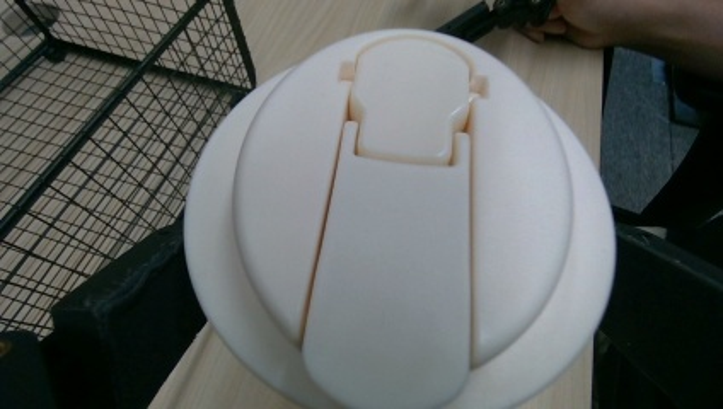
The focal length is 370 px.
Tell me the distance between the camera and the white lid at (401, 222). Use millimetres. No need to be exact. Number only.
54
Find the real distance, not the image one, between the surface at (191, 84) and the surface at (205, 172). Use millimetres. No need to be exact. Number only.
277
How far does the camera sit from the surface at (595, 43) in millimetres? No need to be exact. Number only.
320
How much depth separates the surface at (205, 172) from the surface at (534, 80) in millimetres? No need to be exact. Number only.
243
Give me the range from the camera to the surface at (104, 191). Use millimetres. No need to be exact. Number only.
260
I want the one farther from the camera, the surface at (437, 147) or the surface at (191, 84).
surface at (191, 84)
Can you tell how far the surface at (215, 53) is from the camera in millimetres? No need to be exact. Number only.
327
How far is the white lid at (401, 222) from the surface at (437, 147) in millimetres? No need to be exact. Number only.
15
